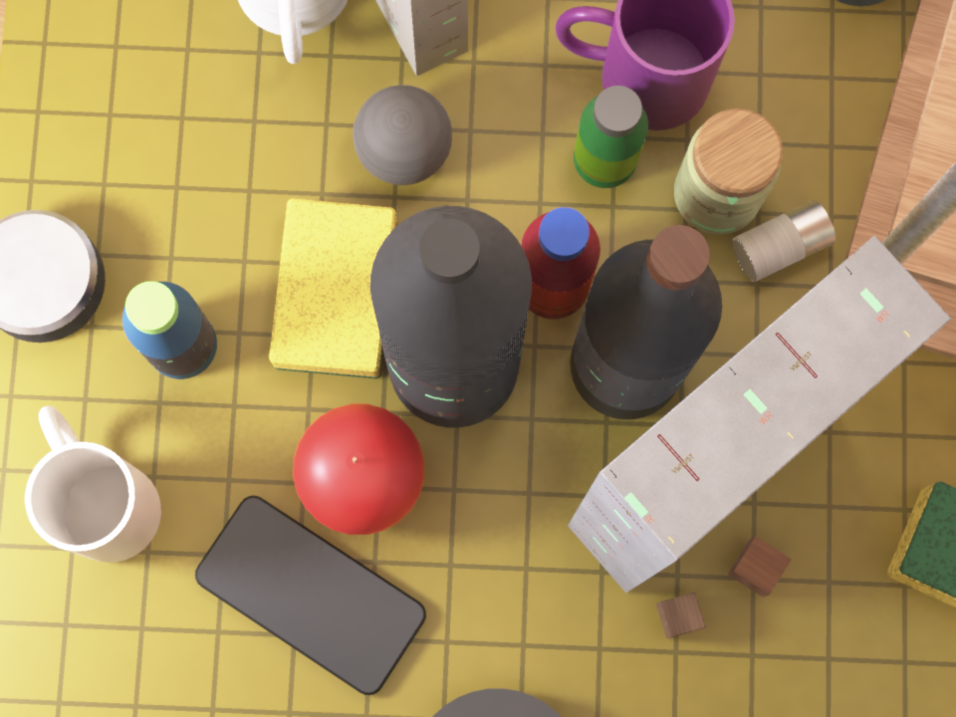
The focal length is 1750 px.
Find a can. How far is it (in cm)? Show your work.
Pixel: (47, 277)
Edges: (52, 212), (52, 341)
Apparent size = 341 - 212 = 129 px
Real size ≈ 8.5 cm
Distance from the camera = focal length * real size / apparent size = 1750 * 8.5 / 129 = 115.3 cm
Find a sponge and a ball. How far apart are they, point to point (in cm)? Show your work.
Sponge: at (329, 289), depth ≈ 115.9 cm
Ball: at (402, 134), depth ≈ 114.3 cm
Offset across the image ≈ 11.2 cm
Depth offset = 115.9 - 114.3 = 1.6 cm
Distance = sqrt(offset across the image^2 + depth offset^2) = sqrt(11.2^2 + 1.6^2) = 11.3 cm
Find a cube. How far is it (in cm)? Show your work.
Pixel: (680, 615)
Edges: (662, 620), (699, 610)
Apparent size = sqrt((699 - 662)^2 + (620 - 610)^2) = 38 px
Real size ≈ 2.5 cm
Distance from the camera = focal length * real size / apparent size = 1750 * 2.5 / 38 = 115.1 cm
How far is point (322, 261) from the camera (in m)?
1.163
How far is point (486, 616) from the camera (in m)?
1.149
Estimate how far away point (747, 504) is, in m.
1.164
